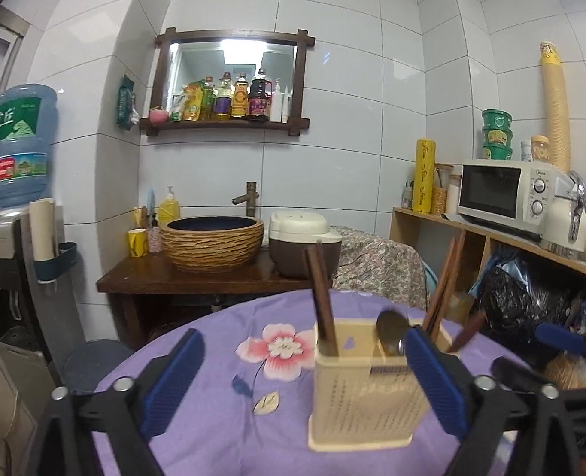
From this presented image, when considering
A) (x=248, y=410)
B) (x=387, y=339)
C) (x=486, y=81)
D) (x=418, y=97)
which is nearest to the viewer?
(x=387, y=339)

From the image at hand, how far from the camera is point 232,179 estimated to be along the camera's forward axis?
1.159m

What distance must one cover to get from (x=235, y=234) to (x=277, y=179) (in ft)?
1.612

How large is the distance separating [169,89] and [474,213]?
1456mm

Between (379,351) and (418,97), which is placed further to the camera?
(418,97)

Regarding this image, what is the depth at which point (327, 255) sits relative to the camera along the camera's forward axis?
79.6cm

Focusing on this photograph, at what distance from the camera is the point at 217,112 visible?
996mm

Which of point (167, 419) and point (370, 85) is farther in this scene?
point (370, 85)

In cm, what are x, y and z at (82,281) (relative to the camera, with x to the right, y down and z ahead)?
(-77.0, 14.0, 72.0)

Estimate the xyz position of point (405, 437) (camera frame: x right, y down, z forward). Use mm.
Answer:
(137, 243, 231)

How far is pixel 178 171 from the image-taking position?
109.7 cm

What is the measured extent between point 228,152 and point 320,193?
0.475 meters

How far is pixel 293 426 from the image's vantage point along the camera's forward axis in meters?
0.273

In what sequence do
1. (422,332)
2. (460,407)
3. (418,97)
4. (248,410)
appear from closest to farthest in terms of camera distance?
(460,407)
(422,332)
(248,410)
(418,97)

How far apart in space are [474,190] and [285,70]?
1.012 meters

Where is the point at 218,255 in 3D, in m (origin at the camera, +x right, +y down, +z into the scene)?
(-0.230, 0.052, 0.787)

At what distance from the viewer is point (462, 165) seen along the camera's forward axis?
942 mm

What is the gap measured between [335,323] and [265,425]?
0.169m

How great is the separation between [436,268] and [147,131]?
5.152ft

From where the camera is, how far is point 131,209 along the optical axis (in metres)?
0.993

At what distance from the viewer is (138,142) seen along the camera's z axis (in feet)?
3.307

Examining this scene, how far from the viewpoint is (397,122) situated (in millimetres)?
1244

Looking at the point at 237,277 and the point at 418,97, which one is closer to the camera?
the point at 237,277
